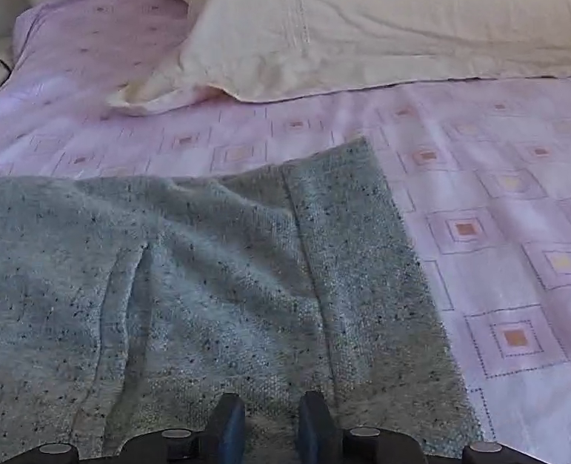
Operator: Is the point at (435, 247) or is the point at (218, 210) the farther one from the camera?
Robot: The point at (435, 247).
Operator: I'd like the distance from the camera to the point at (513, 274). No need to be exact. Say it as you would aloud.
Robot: Twenty-four centimetres.
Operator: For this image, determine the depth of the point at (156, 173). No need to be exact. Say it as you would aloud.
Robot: Thirty-six centimetres.
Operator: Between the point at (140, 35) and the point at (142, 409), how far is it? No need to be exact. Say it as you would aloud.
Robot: Sixty-five centimetres.
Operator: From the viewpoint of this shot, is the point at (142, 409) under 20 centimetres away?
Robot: Yes.
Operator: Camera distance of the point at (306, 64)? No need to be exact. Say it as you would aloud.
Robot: Forty-eight centimetres.
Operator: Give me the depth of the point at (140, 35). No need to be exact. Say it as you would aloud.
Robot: Sixty-nine centimetres.
